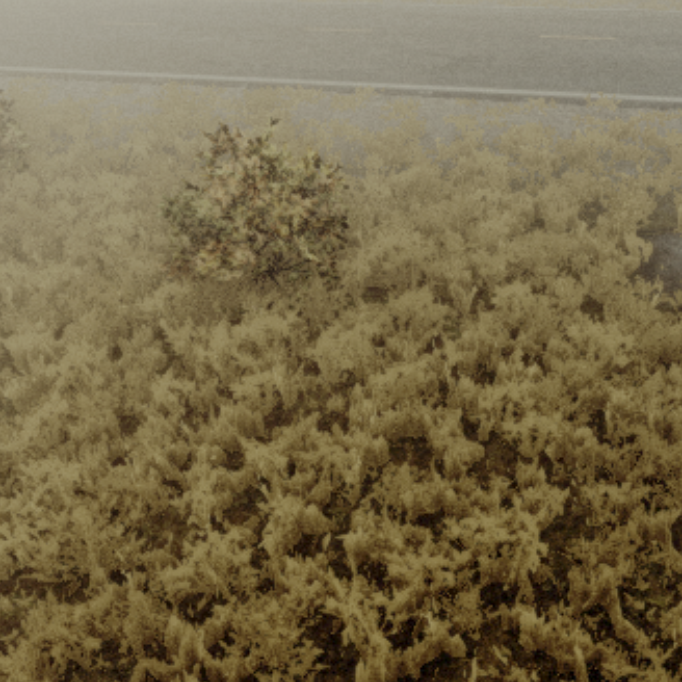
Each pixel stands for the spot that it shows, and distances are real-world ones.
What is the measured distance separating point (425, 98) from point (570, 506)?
9.15 meters

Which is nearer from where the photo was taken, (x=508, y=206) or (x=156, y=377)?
(x=156, y=377)

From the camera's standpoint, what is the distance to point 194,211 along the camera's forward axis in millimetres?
6828

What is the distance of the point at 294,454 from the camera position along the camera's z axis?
19.3ft

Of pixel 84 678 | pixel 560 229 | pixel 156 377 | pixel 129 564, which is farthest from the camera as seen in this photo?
pixel 560 229

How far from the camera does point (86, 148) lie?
36.0ft

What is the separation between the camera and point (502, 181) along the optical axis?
9.38m

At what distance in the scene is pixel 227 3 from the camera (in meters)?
19.1

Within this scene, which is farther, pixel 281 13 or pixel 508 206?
pixel 281 13

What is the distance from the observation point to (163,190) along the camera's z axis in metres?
9.87

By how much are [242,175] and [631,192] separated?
16.9 ft

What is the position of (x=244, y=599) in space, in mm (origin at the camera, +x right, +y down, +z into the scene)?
(-682, 1838, 5284)

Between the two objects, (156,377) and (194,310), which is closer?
(156,377)

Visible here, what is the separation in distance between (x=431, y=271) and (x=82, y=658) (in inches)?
188

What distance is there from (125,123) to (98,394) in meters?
7.56

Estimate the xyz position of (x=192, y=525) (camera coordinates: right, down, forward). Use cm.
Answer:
(-118, 144, 580)

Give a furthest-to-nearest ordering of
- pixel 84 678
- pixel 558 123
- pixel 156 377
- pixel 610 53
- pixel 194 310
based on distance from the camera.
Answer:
pixel 610 53 → pixel 558 123 → pixel 194 310 → pixel 156 377 → pixel 84 678

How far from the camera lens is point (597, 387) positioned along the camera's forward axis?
20.5ft

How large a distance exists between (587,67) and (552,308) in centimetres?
855

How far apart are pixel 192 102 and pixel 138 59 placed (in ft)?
13.0

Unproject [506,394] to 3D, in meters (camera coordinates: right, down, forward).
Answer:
(1.58, 0.46, 6.33)

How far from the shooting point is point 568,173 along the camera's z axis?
9201 mm

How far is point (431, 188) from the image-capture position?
9.25m
